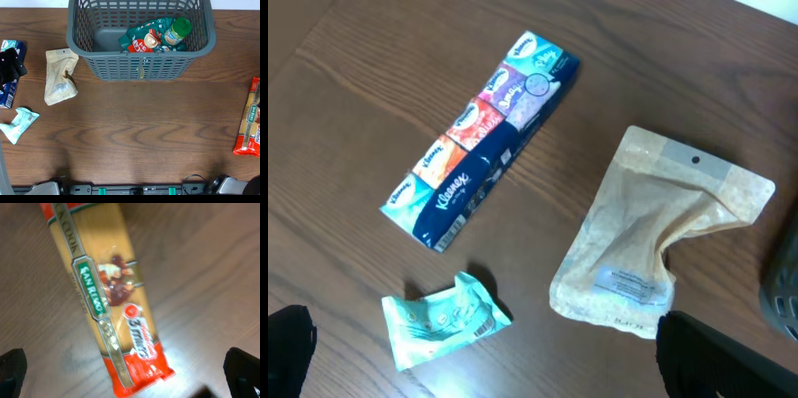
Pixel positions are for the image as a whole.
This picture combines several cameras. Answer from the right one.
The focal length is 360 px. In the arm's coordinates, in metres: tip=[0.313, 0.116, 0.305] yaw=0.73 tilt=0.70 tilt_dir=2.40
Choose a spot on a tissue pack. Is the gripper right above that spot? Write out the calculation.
Tissue pack: at (482, 139)
Spot straight below the gripper: (507, 299)
Offset right in the image ~ -0.023 m
Offset up in the image ~ 0.164 m
Image right, in the arm's axes = (cos(yaw), sin(yaw)) = (cos(0.73), sin(0.73)) = (0.745, 0.667)
Image up, in the arm's axes = (-sin(yaw), cos(yaw)) = (-0.667, 0.745)
Move = offset right * image right + offset up * image up = -0.023 * (0.745, 0.667) + 0.164 * (-0.667, 0.745) = (-0.127, 0.107) m
Target = tip + move = (0.313, 0.116) + (-0.127, 0.107) = (0.186, 0.223) m
Distance to move = sqrt((-0.127)**2 + 0.107**2) = 0.166 m
Lined up (within 0.02 m)? 0.166 >= 0.02, so no
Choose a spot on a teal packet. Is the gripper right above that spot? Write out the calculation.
Teal packet: at (445, 317)
Spot straight below the gripper: (507, 299)
Offset right in the image ~ -0.063 m
Offset up in the image ~ -0.018 m
Image right, in the arm's axes = (cos(yaw), sin(yaw)) = (cos(0.73), sin(0.73)) = (0.745, 0.667)
Image up, in the arm's axes = (-sin(yaw), cos(yaw)) = (-0.667, 0.745)
Move = offset right * image right + offset up * image up = -0.063 * (0.745, 0.667) + (-0.018) * (-0.667, 0.745) = (-0.035, -0.055) m
Target = tip + move = (0.313, 0.116) + (-0.035, -0.055) = (0.278, 0.061) m
Distance to move = sqrt((-0.035)**2 + (-0.055)**2) = 0.065 m
Lined up (within 0.02 m)? 0.065 >= 0.02, so no
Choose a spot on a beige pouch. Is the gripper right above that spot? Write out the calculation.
Beige pouch: at (659, 239)
Spot straight below the gripper: (507, 299)
Offset right in the image ~ 0.151 m
Offset up in the image ~ 0.057 m
Image right, in the arm's axes = (cos(yaw), sin(yaw)) = (cos(0.73), sin(0.73)) = (0.745, 0.667)
Image up, in the arm's axes = (-sin(yaw), cos(yaw)) = (-0.667, 0.745)
Move = offset right * image right + offset up * image up = 0.151 * (0.745, 0.667) + 0.057 * (-0.667, 0.745) = (0.074, 0.143) m
Target = tip + move = (0.313, 0.116) + (0.074, 0.143) = (0.387, 0.259) m
Distance to move = sqrt(0.074**2 + 0.143**2) = 0.161 m
Lined up (within 0.02 m)? 0.161 >= 0.02, so no
